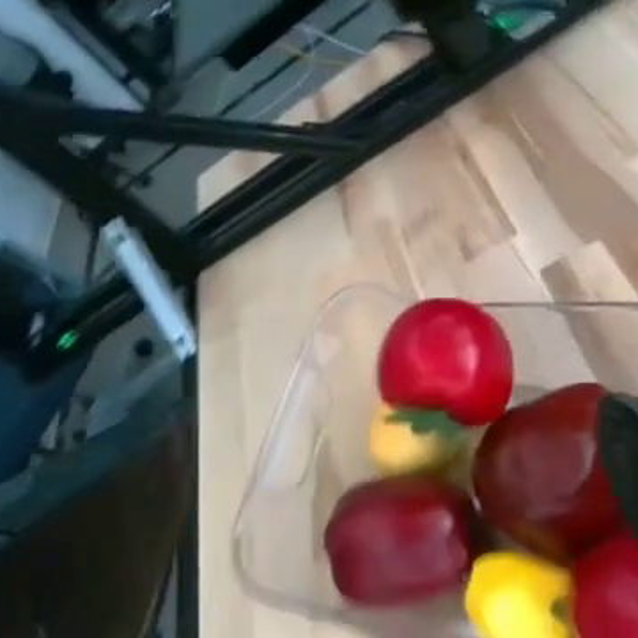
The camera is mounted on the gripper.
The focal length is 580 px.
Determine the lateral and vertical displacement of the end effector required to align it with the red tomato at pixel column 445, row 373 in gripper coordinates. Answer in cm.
3.3 right, 6.2 down

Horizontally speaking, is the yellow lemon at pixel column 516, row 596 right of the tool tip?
Yes

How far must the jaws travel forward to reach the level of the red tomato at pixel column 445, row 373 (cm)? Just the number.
15.0

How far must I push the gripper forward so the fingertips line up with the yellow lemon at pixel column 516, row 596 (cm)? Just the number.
10.0

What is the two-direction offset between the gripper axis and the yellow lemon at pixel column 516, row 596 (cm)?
6.2 right, 14.7 down

